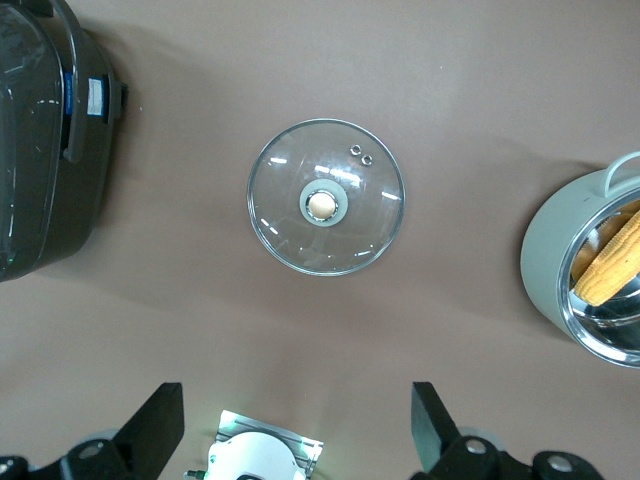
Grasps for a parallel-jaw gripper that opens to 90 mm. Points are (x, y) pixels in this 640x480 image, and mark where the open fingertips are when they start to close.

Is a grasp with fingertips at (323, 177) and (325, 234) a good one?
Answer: Yes

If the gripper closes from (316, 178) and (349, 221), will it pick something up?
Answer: Yes

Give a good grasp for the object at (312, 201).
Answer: [[297, 215], [353, 194]]

